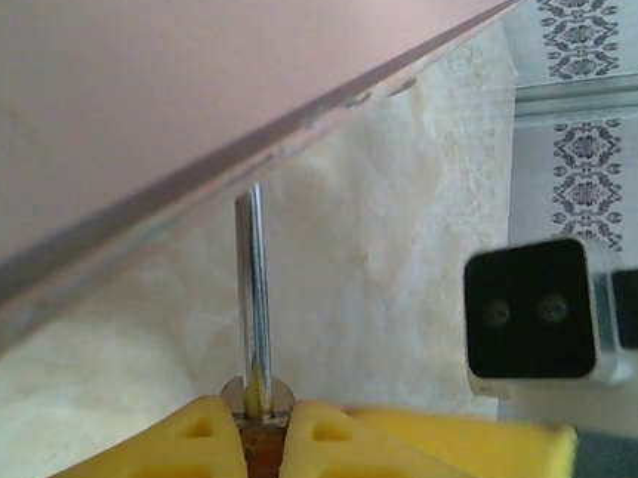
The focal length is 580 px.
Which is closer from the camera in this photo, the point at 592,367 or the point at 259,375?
the point at 259,375

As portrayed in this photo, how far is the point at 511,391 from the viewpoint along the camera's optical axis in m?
0.182

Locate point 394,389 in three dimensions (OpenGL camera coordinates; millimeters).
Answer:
(40, -82, -323)

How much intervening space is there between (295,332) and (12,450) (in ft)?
0.393

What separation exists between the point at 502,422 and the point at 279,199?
12.5 cm

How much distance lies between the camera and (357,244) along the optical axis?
0.275 meters

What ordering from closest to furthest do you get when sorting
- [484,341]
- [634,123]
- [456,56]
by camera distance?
1. [484,341]
2. [456,56]
3. [634,123]

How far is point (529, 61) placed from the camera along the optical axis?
701 millimetres

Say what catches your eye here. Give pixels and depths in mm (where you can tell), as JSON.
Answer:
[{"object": "pink tin", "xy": [92, 83]}, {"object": "key", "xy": [258, 290], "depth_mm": 102}]

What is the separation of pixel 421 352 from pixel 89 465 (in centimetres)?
31.3

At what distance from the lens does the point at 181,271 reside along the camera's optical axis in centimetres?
16.1

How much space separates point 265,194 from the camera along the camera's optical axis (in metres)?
0.201

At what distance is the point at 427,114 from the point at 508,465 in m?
0.303

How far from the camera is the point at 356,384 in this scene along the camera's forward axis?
0.898ft

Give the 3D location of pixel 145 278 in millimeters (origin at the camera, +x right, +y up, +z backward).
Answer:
(-45, -10, -148)

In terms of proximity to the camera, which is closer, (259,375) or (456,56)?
(259,375)

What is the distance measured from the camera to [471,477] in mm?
71

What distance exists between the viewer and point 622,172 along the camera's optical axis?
0.714 m
